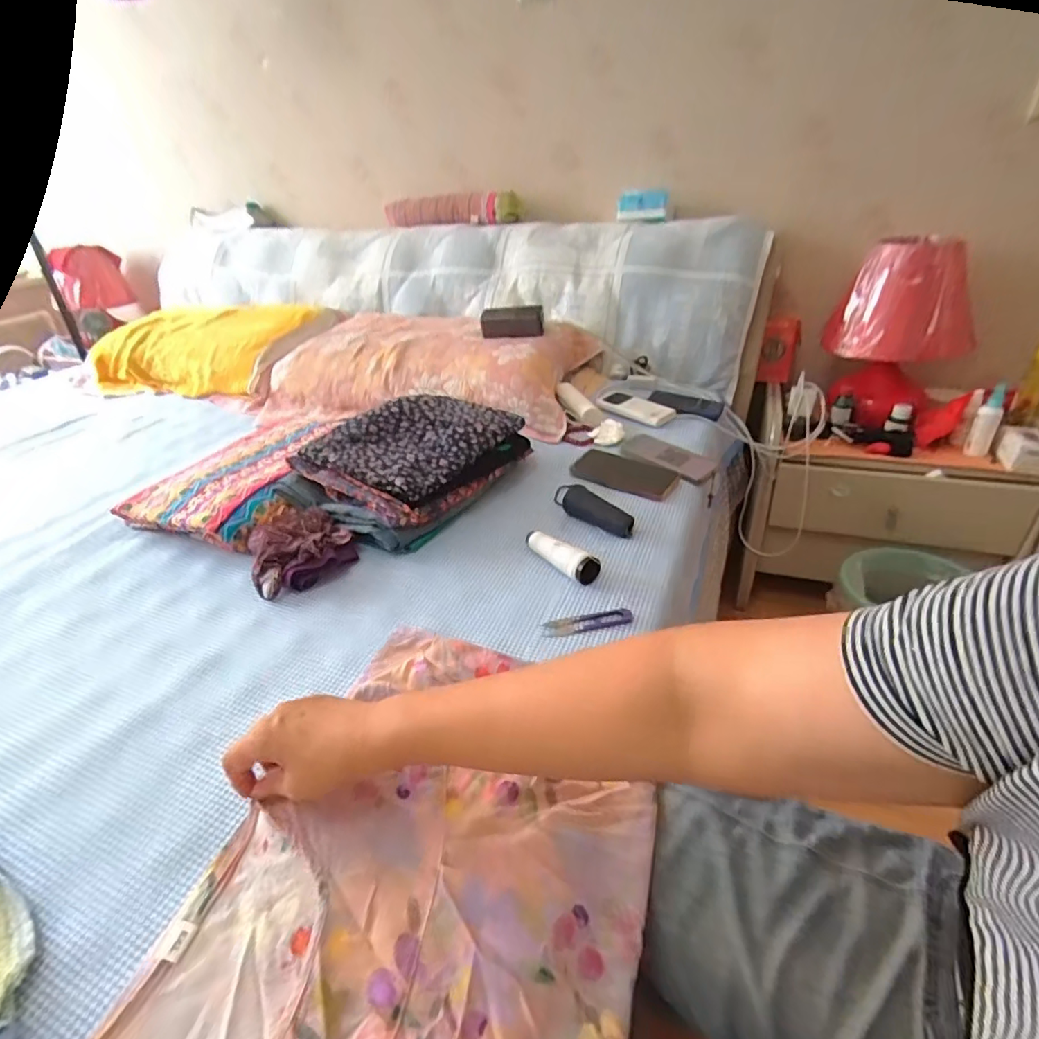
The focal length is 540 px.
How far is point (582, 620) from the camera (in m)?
0.603
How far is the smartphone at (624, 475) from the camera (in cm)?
86.4
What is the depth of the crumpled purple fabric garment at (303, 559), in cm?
70.9
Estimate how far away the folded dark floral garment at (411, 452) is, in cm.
82.7
